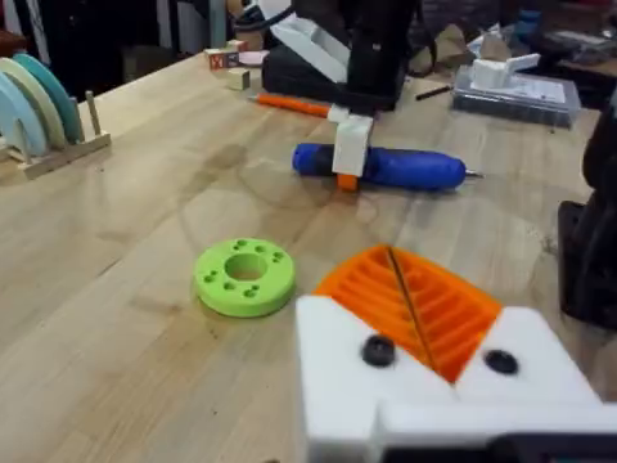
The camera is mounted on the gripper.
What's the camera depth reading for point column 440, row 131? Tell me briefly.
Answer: Maybe 0.740m.
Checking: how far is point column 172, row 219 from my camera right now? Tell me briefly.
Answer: I'd say 0.493m.
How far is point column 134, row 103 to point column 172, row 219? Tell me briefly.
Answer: About 0.346m.
